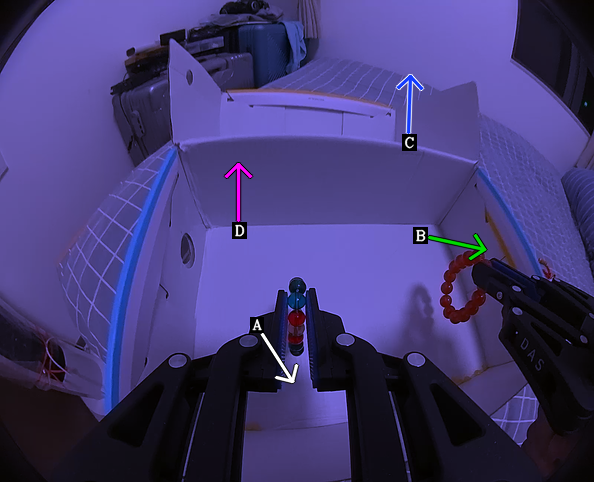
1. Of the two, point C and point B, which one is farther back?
point C
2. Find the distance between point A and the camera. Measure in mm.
175
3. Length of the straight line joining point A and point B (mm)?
253
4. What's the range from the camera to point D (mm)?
192
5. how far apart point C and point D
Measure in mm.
1113
